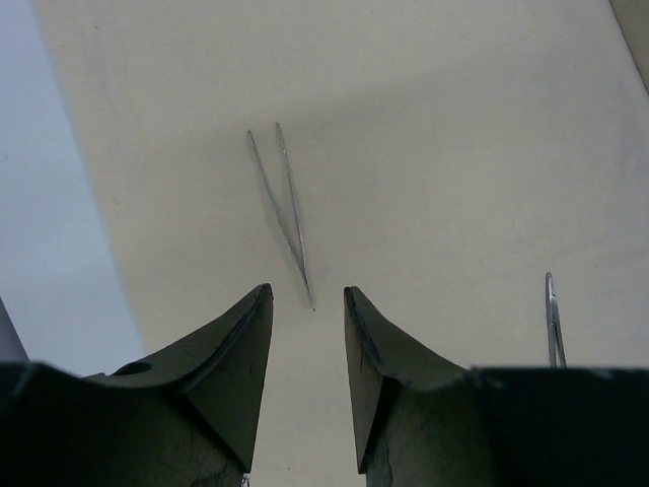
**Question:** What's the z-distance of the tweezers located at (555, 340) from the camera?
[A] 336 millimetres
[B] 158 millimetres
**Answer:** [A]

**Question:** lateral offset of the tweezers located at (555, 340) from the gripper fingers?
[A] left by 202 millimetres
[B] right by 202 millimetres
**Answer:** [B]

